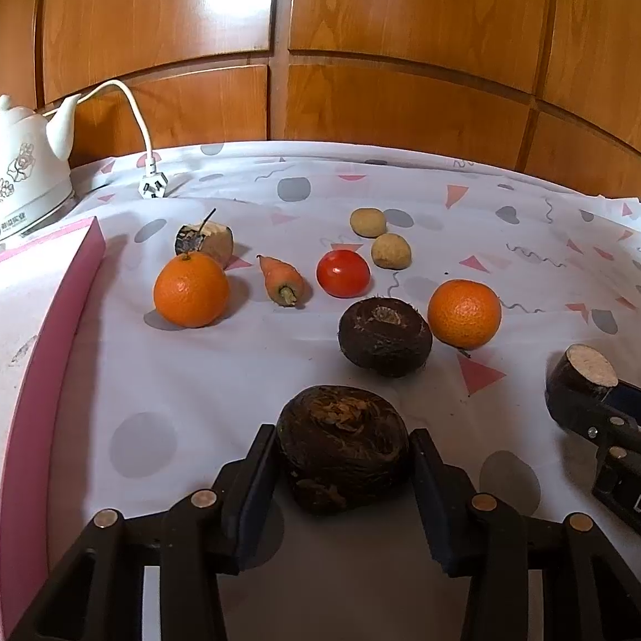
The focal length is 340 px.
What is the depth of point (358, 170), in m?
0.374
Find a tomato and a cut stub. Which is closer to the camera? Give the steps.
Tomato: pixel (344, 273), depth ≈ 19.0 cm
Cut stub: pixel (583, 370), depth ≈ 14.0 cm
Comparison: 14.0 < 19.0
Closer: cut stub
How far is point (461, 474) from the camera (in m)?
0.089
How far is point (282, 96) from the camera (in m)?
0.360
